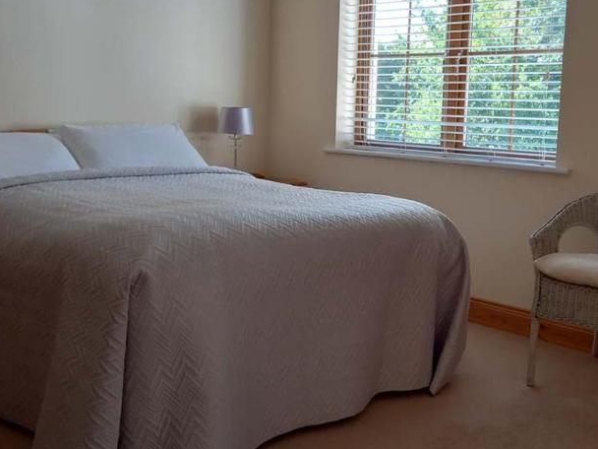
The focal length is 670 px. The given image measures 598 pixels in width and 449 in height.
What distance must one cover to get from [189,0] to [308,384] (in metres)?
2.71

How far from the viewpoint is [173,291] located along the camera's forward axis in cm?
180

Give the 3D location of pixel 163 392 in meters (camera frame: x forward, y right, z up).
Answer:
(1.81, -0.34, -0.43)

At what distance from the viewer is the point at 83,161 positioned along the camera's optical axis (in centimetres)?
334

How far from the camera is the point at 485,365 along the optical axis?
9.44 ft

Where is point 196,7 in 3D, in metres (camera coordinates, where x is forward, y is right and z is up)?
(4.09, -0.62, 1.32)

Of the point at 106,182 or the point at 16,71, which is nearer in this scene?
the point at 106,182

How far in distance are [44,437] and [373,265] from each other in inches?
43.1

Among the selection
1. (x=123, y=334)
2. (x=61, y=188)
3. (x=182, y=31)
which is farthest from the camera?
(x=182, y=31)

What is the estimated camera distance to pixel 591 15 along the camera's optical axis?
2907 millimetres

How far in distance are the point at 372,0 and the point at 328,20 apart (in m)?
0.31

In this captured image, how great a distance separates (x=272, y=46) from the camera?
14.8 ft

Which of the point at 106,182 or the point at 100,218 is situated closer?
the point at 100,218

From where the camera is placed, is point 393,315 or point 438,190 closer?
point 393,315

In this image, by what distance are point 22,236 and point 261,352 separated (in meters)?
0.82

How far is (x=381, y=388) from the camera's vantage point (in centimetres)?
247

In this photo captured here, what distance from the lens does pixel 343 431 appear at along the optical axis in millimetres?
2259

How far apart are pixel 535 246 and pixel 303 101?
2.12 meters

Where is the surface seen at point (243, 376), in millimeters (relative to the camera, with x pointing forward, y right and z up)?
(2002, -156, -439)

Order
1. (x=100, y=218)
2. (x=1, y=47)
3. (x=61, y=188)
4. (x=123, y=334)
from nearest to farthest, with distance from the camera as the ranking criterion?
1. (x=123, y=334)
2. (x=100, y=218)
3. (x=61, y=188)
4. (x=1, y=47)

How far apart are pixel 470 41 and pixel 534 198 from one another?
3.04 feet

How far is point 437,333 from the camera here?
2662 millimetres

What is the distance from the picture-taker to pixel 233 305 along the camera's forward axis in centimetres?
195
